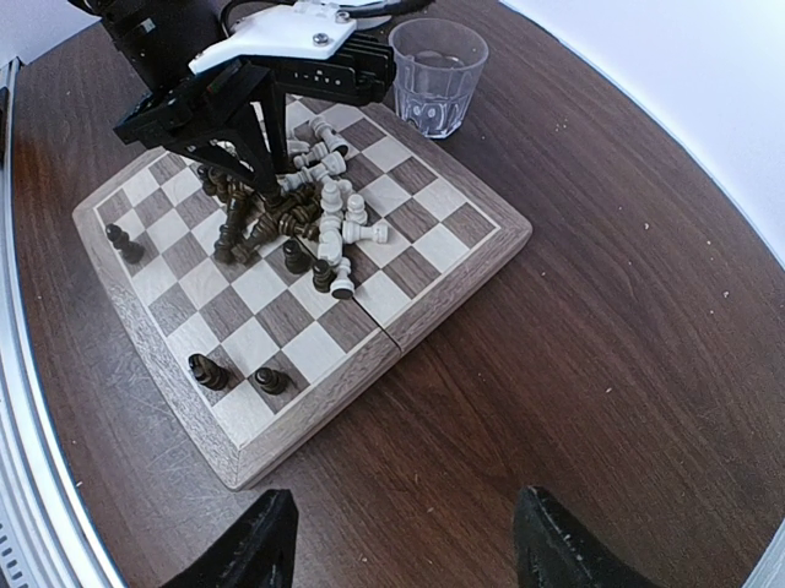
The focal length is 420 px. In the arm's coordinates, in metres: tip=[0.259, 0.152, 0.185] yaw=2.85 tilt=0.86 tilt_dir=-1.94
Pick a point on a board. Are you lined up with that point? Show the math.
Board: at (252, 315)
Spot straight below the gripper: (383, 489)
Gap right in the image ~ -0.089 m
Gap up in the image ~ 0.110 m
Image right, in the arm's axes = (cos(yaw), sin(yaw)) = (cos(2.85), sin(2.85)) = (-0.958, 0.287)
Image up, in the arm's axes = (-sin(yaw), cos(yaw)) = (-0.287, -0.958)
Move = gap right * image right + gap up * image up = -0.089 * (-0.958, 0.287) + 0.110 * (-0.287, -0.958) = (0.054, -0.131) m
Goal = tip + move = (0.259, 0.152) + (0.054, -0.131) = (0.313, 0.021) m
Distance to move = sqrt(0.054**2 + (-0.131)**2) = 0.142 m
Lined up (within 0.02 m)? 0.142 >= 0.02, so no
